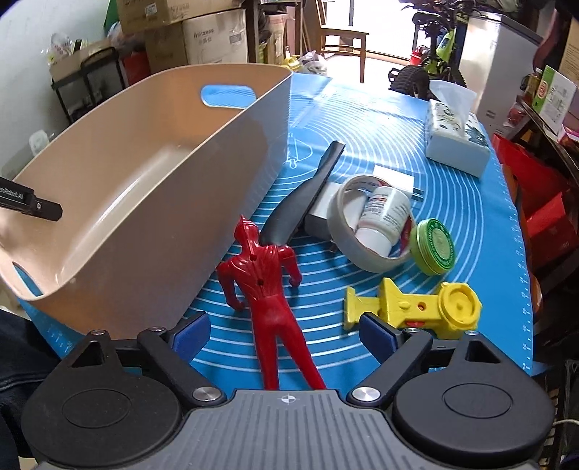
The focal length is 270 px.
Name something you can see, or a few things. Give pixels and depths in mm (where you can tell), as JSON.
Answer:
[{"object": "yellow toy", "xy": [413, 307], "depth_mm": 190}, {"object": "white bottle", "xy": [384, 217], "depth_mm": 215}, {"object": "green tin", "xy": [436, 246], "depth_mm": 209}, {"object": "tissue pack", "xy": [456, 141], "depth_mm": 295}, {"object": "tape ring", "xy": [366, 250]}]

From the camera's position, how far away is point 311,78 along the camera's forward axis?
1.763ft

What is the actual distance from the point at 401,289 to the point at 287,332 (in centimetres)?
11.5

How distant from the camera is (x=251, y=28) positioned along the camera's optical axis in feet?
3.198

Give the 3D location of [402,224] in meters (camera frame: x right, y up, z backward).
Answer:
(0.100, 0.026, -0.222)

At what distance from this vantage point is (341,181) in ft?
1.004

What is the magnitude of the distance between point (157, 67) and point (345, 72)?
1.595 metres

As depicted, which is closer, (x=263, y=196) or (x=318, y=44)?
(x=263, y=196)

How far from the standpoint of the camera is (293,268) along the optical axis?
0.190m

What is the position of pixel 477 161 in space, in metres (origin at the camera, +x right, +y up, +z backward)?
(0.268, 0.132, -0.300)

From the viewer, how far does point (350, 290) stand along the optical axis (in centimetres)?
20.3

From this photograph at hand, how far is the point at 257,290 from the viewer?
17.1 centimetres

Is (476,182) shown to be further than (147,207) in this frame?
Yes

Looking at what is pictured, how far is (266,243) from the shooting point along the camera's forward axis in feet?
0.632

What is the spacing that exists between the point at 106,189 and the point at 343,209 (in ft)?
0.938

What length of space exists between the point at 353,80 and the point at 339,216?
83.04 inches

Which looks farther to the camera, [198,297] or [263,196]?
[263,196]

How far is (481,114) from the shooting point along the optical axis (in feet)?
3.382
